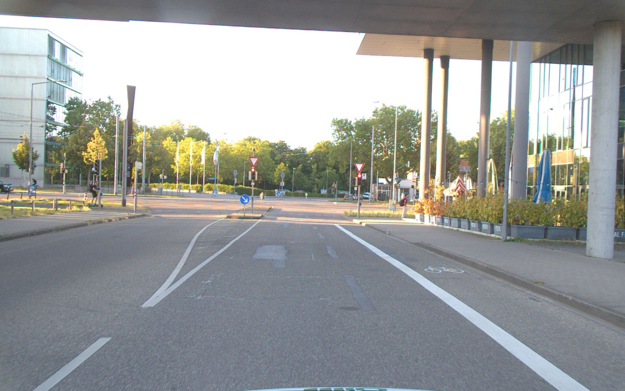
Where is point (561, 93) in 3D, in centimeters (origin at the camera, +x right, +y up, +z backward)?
(1502, 583, -3238)

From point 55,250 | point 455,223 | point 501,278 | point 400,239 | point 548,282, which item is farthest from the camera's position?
point 455,223

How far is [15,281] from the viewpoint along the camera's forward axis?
9.03 metres

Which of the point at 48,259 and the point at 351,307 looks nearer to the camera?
the point at 351,307

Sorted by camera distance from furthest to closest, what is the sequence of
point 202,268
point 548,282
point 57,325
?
point 202,268 > point 548,282 > point 57,325

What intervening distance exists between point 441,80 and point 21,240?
1078 inches

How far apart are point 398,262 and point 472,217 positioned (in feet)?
35.5

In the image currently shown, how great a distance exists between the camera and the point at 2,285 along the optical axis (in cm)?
849

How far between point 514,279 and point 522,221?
921 centimetres

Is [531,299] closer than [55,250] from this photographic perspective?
Yes

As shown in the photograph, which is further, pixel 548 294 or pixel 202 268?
pixel 202 268

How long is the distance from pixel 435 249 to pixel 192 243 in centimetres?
721

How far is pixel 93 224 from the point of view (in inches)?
969

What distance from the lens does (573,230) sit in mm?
17935

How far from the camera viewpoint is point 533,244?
16.4 m

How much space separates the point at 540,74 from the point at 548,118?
3.23 metres

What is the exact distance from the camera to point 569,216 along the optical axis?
17926mm

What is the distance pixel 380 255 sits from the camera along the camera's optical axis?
13.6 metres

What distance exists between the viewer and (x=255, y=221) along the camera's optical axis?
28734 millimetres

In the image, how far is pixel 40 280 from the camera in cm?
919

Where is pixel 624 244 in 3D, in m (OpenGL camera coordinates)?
(10.31, -1.66, -17.62)

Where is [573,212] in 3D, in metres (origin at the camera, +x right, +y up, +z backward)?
(8.81, -0.67, -18.13)

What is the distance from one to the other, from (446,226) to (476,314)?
19.4 meters
